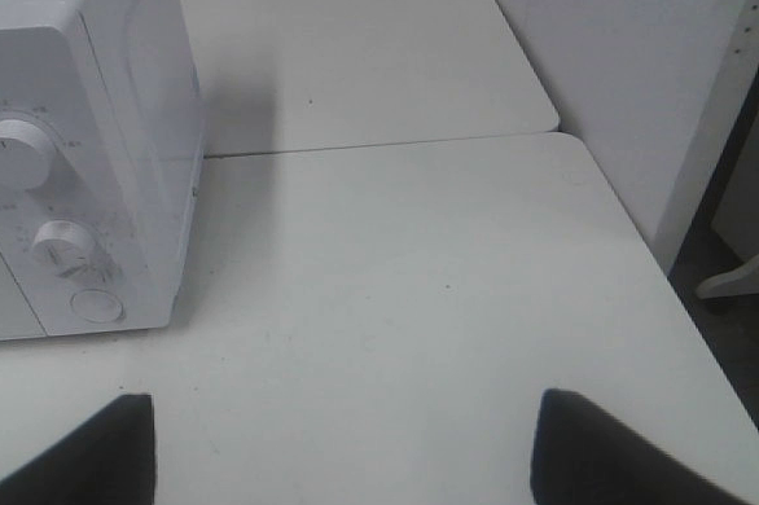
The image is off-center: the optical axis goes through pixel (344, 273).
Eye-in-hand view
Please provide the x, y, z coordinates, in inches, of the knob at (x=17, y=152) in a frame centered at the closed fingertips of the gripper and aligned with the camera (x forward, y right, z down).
(9.4, -7.1, -3.8)
